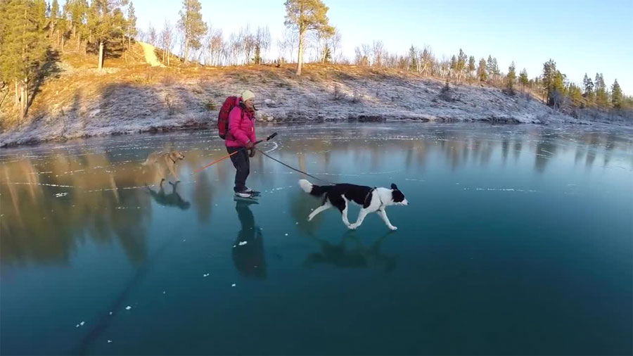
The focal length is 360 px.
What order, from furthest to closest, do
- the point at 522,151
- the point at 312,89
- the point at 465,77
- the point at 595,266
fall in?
1. the point at 465,77
2. the point at 312,89
3. the point at 522,151
4. the point at 595,266

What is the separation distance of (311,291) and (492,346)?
1641 mm

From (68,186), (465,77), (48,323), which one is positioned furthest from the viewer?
(465,77)

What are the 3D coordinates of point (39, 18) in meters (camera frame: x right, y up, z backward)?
(-24.90, 14.29, -32.19)

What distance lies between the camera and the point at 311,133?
18.1 metres

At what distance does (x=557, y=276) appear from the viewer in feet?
12.7

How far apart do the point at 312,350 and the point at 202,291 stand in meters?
1.40

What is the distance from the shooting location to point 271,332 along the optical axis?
2.98 meters

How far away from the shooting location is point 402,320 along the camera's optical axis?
10.2ft

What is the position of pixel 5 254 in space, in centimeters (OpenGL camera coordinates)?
(-396, -97, -457)

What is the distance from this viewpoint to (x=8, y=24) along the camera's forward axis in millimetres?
29078

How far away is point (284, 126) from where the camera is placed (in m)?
22.2

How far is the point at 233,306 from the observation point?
3.35 m

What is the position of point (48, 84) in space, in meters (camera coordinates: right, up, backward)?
(-25.01, 8.69, -33.44)

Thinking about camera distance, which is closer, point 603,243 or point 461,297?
point 461,297

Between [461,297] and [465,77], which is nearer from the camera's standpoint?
[461,297]

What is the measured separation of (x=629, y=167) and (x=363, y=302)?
428 inches

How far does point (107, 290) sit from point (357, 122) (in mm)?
23198

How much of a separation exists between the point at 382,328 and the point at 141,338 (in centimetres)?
199

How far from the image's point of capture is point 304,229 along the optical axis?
5273mm

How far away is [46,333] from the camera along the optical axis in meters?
3.01

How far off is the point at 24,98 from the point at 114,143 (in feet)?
63.1

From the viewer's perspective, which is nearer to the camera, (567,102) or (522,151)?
(522,151)
